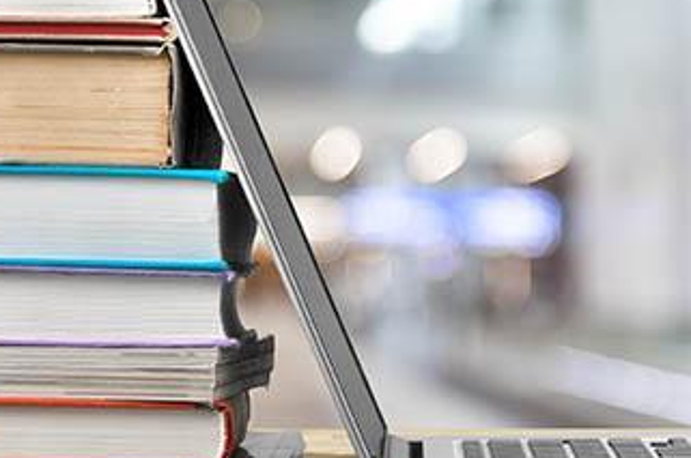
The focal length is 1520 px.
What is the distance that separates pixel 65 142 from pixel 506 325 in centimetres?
1239

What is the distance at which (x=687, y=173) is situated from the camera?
442 inches

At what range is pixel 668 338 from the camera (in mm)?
11051

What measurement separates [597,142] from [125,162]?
11.8 metres

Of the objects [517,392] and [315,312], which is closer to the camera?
[315,312]

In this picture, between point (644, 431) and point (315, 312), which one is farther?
point (644, 431)

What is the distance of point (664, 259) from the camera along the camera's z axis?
11.6 m

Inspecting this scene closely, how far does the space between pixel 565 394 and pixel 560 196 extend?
3.33 meters

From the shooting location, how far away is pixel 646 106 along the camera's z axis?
466 inches

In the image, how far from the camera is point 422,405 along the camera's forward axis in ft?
34.0

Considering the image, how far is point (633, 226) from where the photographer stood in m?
11.9

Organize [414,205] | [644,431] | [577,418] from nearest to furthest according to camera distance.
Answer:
[644,431]
[577,418]
[414,205]

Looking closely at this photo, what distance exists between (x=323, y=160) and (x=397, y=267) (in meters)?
1.24

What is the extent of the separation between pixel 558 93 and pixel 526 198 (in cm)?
120

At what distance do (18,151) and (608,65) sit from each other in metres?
11.5

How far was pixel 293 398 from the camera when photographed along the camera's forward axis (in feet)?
27.0

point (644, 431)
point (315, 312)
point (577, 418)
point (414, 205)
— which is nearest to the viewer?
point (315, 312)

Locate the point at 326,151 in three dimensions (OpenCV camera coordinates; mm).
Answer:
(-178, -715, 14049)

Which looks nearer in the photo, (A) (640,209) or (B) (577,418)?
(B) (577,418)

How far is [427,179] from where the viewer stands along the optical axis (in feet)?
40.9

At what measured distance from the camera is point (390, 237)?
47.1ft

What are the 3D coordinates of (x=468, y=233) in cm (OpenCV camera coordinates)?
(109, 4, 1352)

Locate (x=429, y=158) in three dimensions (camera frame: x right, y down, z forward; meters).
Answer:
(0.69, -0.59, 12.56)
